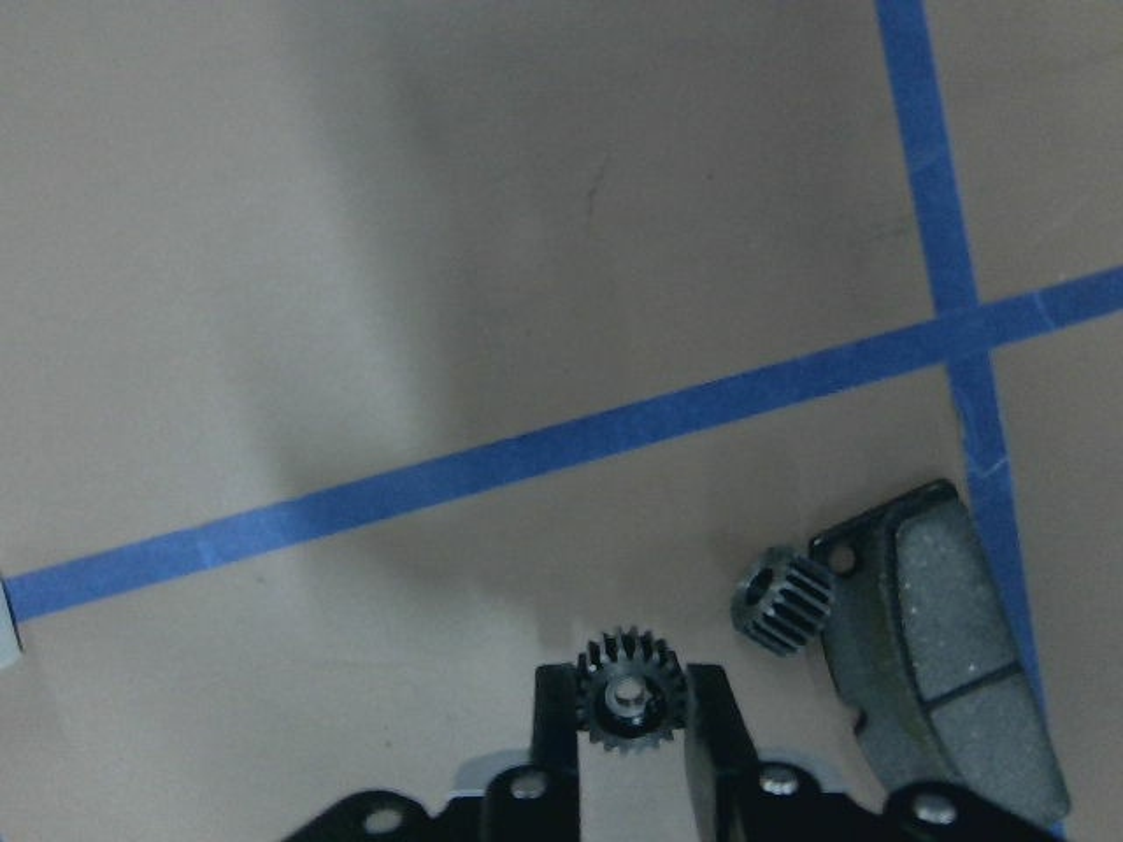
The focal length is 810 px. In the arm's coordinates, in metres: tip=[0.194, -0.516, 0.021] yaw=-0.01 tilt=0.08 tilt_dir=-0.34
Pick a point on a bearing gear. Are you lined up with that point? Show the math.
Bearing gear: pixel (629, 674)
Spot straight below the gripper: (612, 660)
Gap right in the picture: about -0.001 m
Gap up in the picture: about 0.013 m
Picture right, in the arm's axes = (cos(yaw), sin(yaw)) = (cos(-0.01), sin(-0.01)) = (1.000, -0.010)
Picture up, in the arm's axes = (-sin(yaw), cos(yaw)) = (0.010, 1.000)
Move = gap right * picture right + gap up * picture up = -0.001 * (1.000, -0.010) + 0.013 * (0.010, 1.000) = (-0.001, 0.013) m
Target = tip + move = (0.194, -0.516) + (-0.001, 0.013) = (0.193, -0.503) m
Distance to move = sqrt((-0.001)^2 + 0.013^2) = 0.013 m
Lined up (within 0.02 m)? 0.013 < 0.02, so yes
